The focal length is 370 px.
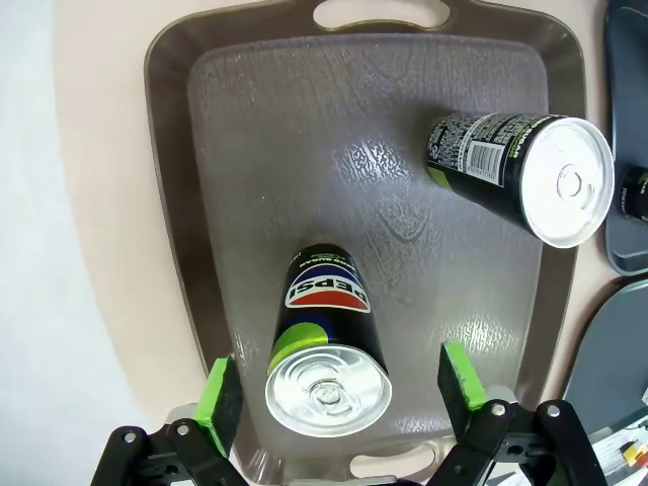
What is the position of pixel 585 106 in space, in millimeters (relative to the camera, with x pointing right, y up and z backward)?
(181, 98, -195)

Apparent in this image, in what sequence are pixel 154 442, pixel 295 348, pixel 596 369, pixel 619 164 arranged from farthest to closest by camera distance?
pixel 596 369 > pixel 619 164 > pixel 295 348 > pixel 154 442

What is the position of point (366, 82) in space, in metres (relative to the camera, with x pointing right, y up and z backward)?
(0.026, 0.102, -0.209)

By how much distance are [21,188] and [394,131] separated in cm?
28.4

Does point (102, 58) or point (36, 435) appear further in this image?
point (36, 435)

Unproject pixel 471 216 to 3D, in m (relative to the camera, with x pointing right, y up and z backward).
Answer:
(0.103, 0.022, -0.243)

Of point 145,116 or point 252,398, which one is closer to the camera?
point 145,116

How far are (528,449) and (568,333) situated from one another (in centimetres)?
26.9

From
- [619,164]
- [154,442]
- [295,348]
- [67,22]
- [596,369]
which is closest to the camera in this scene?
[154,442]

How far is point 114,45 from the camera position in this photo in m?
0.189

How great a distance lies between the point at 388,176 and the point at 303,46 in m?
0.099

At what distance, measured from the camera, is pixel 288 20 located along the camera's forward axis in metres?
0.186

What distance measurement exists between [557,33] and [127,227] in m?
0.331

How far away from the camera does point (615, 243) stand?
261mm

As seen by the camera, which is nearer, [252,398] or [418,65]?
[418,65]

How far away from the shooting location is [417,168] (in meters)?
0.230

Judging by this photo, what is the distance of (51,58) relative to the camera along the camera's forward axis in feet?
0.609

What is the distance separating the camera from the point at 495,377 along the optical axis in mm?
298

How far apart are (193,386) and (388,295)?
18.0 centimetres

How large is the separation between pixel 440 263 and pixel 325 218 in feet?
0.294

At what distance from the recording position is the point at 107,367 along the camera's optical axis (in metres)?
0.278

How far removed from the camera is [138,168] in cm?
22.0

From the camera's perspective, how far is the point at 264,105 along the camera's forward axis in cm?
21.1
